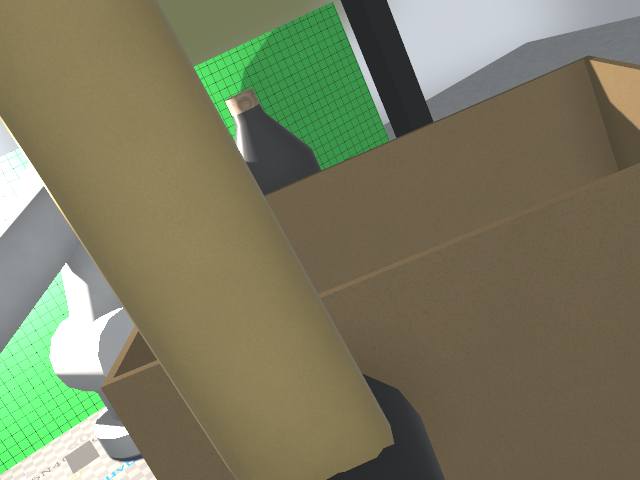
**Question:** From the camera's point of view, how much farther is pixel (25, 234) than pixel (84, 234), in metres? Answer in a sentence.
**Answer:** How much farther pixel (25, 234) is than pixel (84, 234) from the camera: 0.441 m.

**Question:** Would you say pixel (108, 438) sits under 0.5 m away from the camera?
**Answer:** no

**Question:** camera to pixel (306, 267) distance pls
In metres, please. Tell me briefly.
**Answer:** By my estimate, pixel (306, 267) is 0.687 m from the camera.

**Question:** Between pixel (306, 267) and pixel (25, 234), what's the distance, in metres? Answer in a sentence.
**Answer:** Taking depth into account, pixel (306, 267) and pixel (25, 234) are 0.281 m apart.

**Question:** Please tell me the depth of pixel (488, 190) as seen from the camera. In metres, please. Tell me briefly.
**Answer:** By my estimate, pixel (488, 190) is 0.664 m from the camera.

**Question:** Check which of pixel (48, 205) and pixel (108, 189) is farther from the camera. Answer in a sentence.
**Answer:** Comparing pixel (108, 189) and pixel (48, 205), the more distant object is pixel (48, 205).

